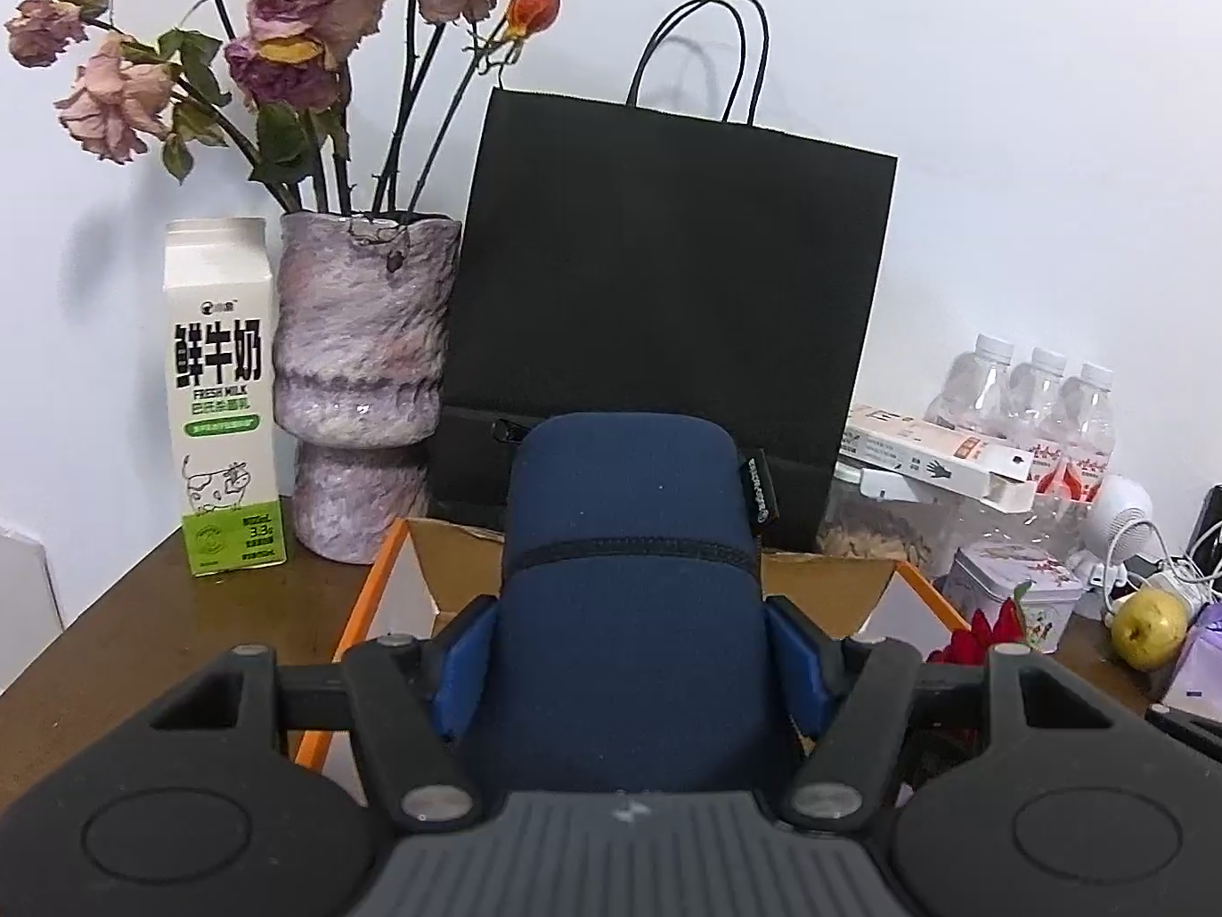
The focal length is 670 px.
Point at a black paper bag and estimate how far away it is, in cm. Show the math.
Pixel: (644, 259)
Endpoints: (451, 297), (856, 367)
Apparent size = sqrt((856 - 451)^2 + (367 - 297)^2) = 411 px
Physical size: about 25.3 cm
Depth = focal length * physical size / apparent size = 670 * 25.3 / 411 = 41.2 cm
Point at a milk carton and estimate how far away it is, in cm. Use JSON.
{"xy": [218, 271], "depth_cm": 34.3}
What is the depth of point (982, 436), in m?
0.47
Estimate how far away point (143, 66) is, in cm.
24.4
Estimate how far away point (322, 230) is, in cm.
35.5
